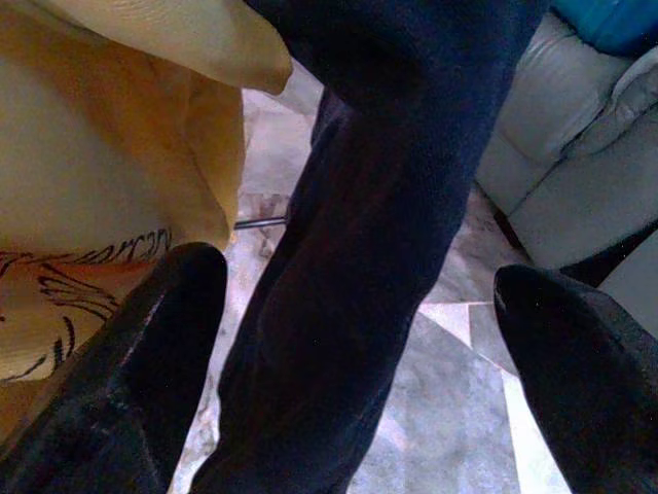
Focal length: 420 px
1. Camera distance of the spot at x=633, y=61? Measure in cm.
About 74.7 cm.
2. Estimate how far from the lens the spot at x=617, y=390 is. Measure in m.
About 0.064 m.
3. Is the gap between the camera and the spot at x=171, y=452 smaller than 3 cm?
No.
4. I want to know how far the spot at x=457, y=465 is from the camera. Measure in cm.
About 73.1 cm.
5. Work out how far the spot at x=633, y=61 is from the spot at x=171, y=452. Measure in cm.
About 95.4 cm.
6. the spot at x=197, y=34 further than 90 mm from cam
No.
